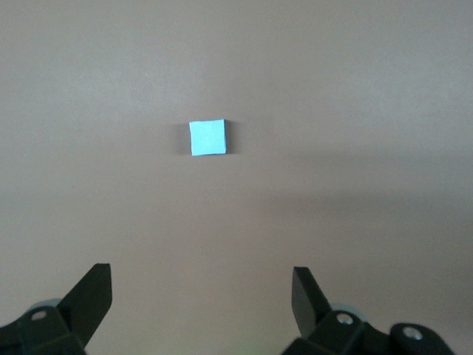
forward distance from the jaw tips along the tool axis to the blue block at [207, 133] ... 389 millimeters
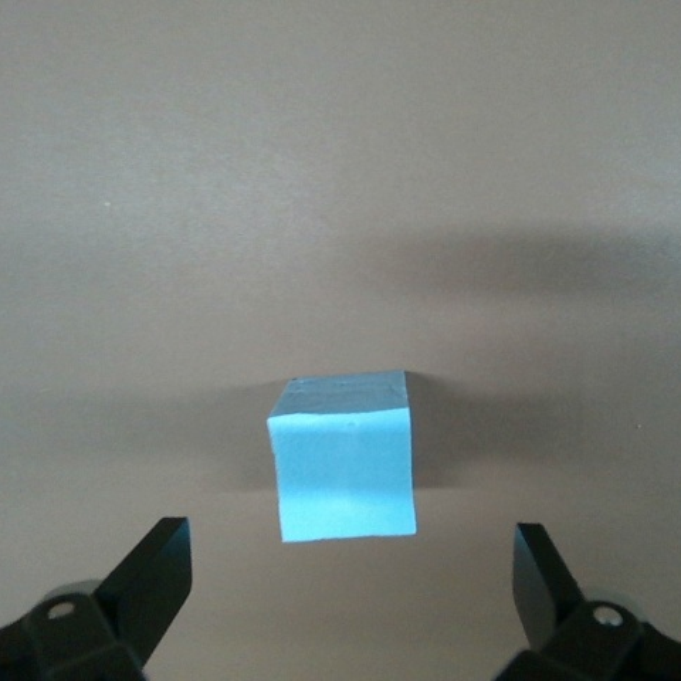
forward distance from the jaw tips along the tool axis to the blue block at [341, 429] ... 70 millimeters
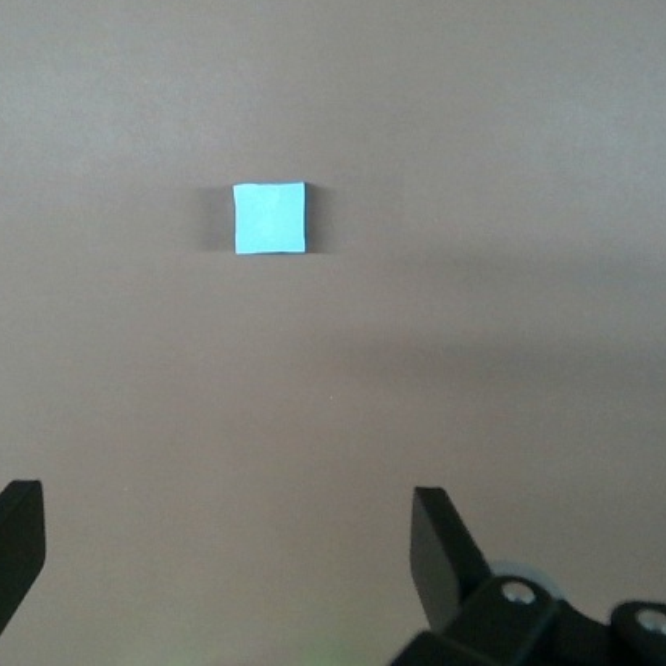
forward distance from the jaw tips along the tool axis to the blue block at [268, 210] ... 381 millimeters
